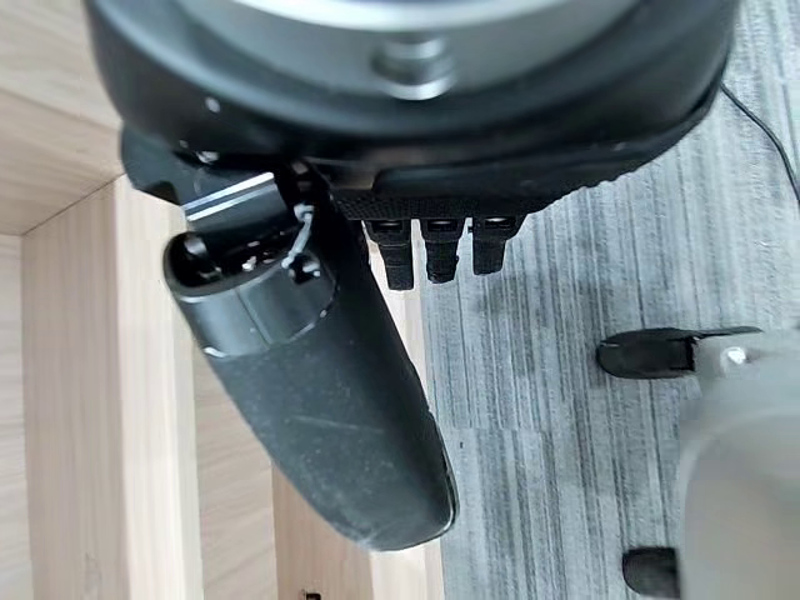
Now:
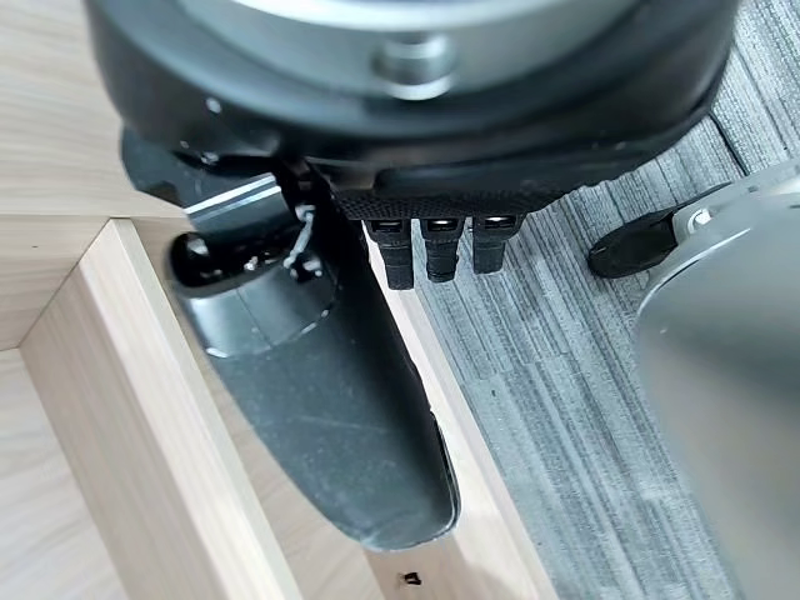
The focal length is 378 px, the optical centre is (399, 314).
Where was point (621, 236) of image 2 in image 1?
[637, 340]
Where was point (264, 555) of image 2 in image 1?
[185, 537]
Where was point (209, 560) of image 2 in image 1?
[127, 519]
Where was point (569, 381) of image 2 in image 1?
[538, 460]
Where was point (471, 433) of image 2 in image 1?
hidden
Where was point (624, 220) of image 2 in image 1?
[644, 326]
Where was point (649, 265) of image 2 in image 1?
[654, 377]
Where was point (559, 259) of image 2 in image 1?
[569, 340]
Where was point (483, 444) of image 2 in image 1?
hidden
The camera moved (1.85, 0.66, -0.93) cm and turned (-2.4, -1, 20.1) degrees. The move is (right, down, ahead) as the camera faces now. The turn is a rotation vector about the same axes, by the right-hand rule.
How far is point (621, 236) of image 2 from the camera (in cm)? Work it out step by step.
In image 1: (637, 340)
Lens distortion: small
Without the rotation = (637, 340) rotated by (2.4, 1, -20.1) degrees = (638, 239)
Disparity in x = 638 - 621 = 17 px
Pixels from centre = 638 - 399 = 239 px
Depth = (focal length * move right - pixels from centre * move ahead) / disparity = (378 * 1.85 - 239 * (-0.93)) / 17 = (699.3 - (-222.27)) / 17 = 921.57 / 17 = 54.2 cm
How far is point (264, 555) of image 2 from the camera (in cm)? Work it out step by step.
In image 1: (185, 537)
Lens distortion: small
Without the rotation = (185, 537) rotated by (2.4, 1, -20.1) degrees = (283, 571)
Disparity in x = 283 - 264 = 19 px
Pixels from centre = 283 - 399 = -116 px
Depth = (focal length * move right - pixels from centre * move ahead) / disparity = (378 * 1.85 - (-116) * (-0.93)) / 19 = (699.3 - 107.88) / 19 = 591.42 / 19 = 31.1 cm
